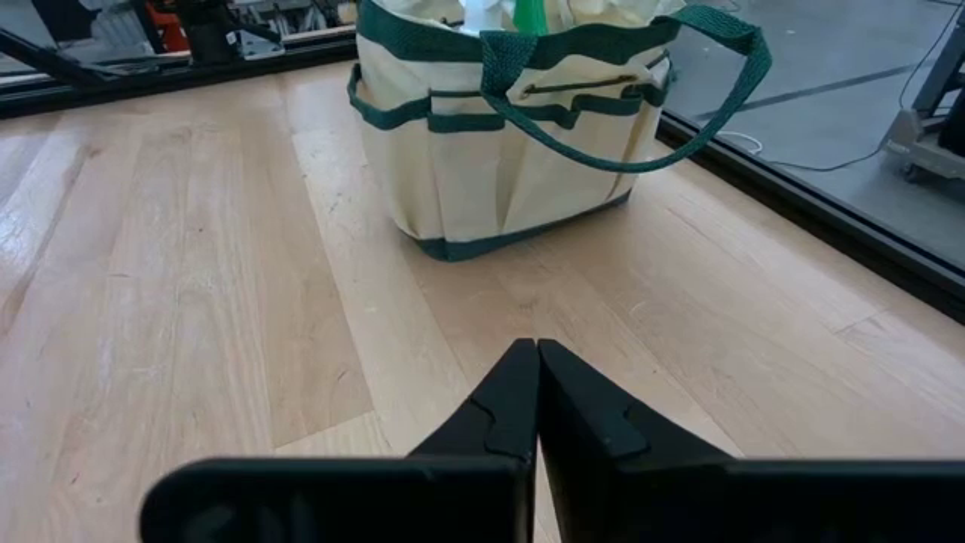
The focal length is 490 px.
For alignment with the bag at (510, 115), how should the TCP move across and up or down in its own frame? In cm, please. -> 0.1 centimeters to the right, 4.6 centimeters up
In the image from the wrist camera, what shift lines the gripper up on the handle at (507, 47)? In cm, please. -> 0.1 centimeters to the left, 7.4 centimeters up
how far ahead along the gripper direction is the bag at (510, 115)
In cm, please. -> 13.1 centimeters
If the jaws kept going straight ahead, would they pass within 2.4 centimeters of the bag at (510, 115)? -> no
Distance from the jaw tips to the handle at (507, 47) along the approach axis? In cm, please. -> 13.6 centimeters
